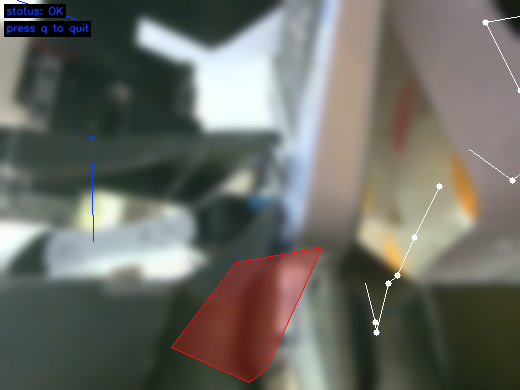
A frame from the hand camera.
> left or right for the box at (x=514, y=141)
Right.
